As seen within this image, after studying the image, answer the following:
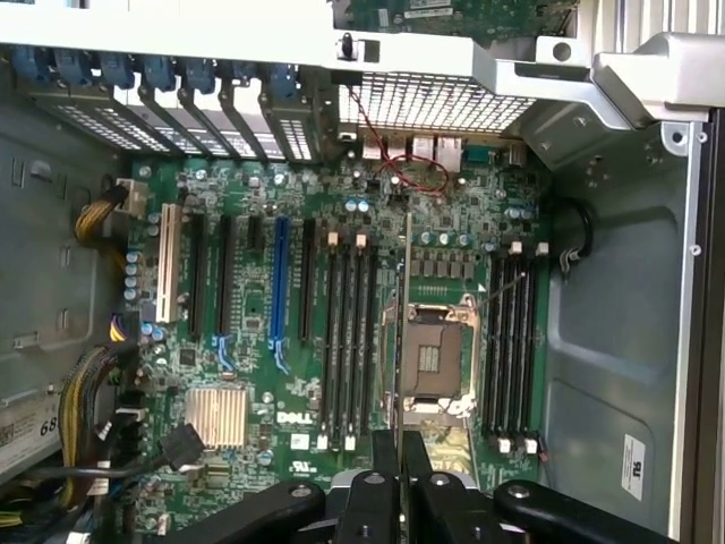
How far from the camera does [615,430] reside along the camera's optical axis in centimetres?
25.5

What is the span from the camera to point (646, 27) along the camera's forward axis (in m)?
0.370

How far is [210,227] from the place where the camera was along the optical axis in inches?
13.23

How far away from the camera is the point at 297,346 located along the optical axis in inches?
13.35

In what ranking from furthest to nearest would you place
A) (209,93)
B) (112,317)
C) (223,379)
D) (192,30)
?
(223,379) > (112,317) > (209,93) > (192,30)

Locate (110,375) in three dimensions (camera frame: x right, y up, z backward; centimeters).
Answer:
(-16.9, -6.6, -29.7)

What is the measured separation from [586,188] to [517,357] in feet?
0.436

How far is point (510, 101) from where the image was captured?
250 mm

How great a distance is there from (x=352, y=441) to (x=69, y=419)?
18.0 centimetres

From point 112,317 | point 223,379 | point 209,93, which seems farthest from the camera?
point 223,379

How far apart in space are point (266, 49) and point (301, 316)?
191mm

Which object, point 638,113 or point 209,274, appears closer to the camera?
point 638,113

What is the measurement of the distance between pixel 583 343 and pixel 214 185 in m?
0.288

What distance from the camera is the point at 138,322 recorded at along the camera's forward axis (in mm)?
333

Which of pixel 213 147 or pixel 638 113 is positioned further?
pixel 213 147

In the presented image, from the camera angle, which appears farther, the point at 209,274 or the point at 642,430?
the point at 209,274

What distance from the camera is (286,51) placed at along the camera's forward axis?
0.614ft

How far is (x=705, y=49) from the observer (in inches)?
7.69

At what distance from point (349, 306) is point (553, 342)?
15.9cm

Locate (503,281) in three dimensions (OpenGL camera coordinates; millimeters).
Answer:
(109, -3, -344)

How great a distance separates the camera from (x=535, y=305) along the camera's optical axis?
13.50 inches

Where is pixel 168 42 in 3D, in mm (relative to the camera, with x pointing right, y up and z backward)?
(-81, 98, -185)

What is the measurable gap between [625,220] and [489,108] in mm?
102
